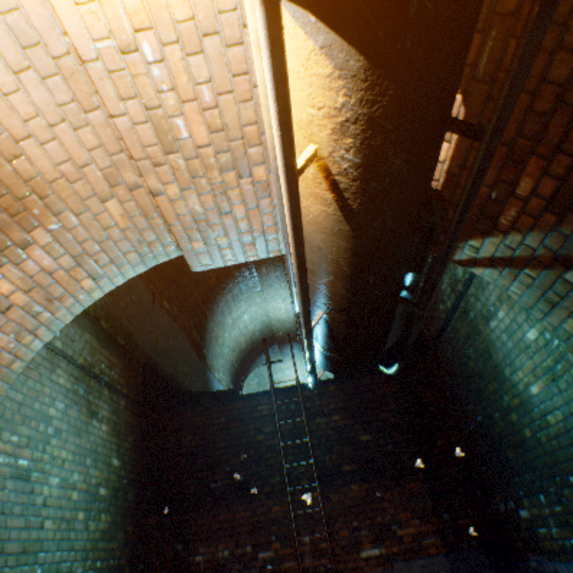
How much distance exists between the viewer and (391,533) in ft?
21.8

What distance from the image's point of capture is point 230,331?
1530 cm

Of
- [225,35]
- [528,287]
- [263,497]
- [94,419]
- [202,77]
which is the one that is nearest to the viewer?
[225,35]

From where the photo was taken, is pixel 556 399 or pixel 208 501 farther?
pixel 208 501

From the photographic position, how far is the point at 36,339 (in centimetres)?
324

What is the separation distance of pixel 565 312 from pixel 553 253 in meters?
0.48

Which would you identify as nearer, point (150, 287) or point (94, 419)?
point (94, 419)

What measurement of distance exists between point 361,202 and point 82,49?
4.88 ft

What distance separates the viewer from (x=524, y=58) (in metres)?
0.93

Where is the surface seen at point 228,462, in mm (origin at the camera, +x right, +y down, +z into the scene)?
(-921, 2744, 7229)

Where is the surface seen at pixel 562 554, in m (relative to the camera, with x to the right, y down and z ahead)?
(2.48, 2.42, 4.38)

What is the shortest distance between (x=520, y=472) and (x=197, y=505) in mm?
4489

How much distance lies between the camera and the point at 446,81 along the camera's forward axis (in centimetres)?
104

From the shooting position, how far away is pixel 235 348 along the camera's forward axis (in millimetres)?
16471

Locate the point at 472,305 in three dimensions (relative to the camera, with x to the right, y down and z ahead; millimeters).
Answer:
(2041, 203, 5236)

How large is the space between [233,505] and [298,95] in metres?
7.00

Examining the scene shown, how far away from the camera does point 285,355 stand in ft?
66.3

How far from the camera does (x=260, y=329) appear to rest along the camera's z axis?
56.6 ft

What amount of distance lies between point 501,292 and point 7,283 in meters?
4.13

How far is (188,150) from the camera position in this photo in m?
2.54

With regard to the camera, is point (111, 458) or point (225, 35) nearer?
point (225, 35)

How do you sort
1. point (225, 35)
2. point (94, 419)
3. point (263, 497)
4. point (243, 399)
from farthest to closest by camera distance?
point (243, 399), point (263, 497), point (94, 419), point (225, 35)

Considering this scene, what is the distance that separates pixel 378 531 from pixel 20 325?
5.72 meters
